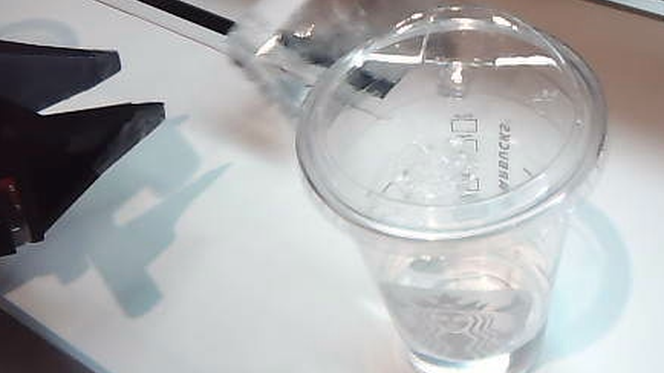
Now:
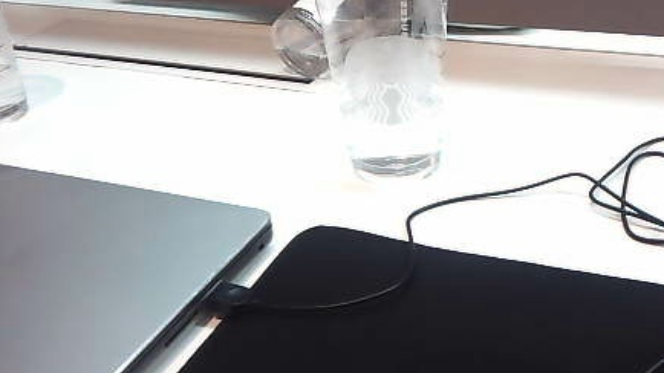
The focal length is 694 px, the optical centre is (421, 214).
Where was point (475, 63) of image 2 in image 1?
[638, 77]
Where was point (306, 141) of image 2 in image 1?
[357, 246]
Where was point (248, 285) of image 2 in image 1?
out of view
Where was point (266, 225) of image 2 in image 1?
out of view
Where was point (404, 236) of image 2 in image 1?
out of view
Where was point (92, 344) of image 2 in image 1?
out of view
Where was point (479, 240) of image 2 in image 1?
out of view
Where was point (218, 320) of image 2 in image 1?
out of view
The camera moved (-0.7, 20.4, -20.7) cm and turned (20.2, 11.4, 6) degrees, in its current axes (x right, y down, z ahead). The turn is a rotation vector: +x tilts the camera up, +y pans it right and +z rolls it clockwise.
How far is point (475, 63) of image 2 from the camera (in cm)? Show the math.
Match in image 1: (638, 77)
Lens distortion: small
Corrected for the turn = (638, 77) rotated by (-20.2, -11.4, -6) degrees = (489, 311)
Parallax in y = 311 − 63 = 248 px
Pixels from centre = 311 − 214 = 97 px
Depth = (focal length × move down − pixels from centre × move ahead) ÷ parallax = (694 × 20.4 − 97 × (-20.7)) ÷ 248 = (14157.6 − (-2007.9)) ÷ 248 = 16165.5 ÷ 248 = 65.2 cm
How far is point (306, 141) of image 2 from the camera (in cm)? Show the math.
Match in image 1: (357, 246)
Lens distortion: small
Corrected for the turn = (357, 246) rotated by (-20.2, -11.4, -6) degrees = (218, 529)
Parallax in y = 529 − 141 = 388 px
Pixels from centre = 529 − 214 = 315 px
Depth = (focal length × move down − pixels from centre × move ahead) ÷ parallax = (694 × 20.4 − 315 × (-20.7)) ÷ 388 = (14157.6 − (-6520.5)) ÷ 388 = 20678.1 ÷ 388 = 53.3 cm
